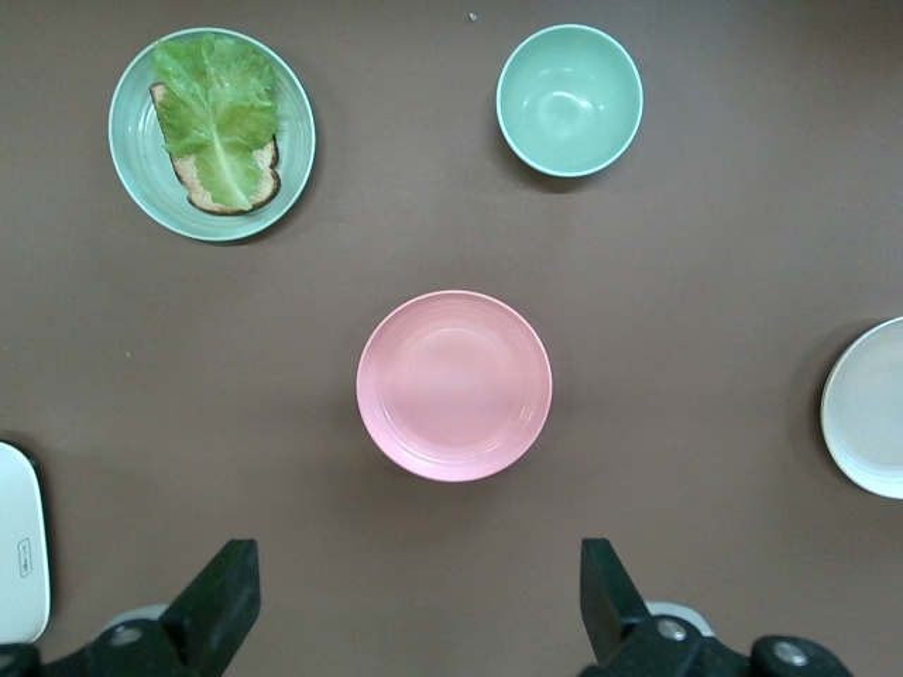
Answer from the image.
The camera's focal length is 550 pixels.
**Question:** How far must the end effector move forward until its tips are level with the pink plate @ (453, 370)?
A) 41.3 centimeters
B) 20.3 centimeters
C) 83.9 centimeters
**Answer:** A

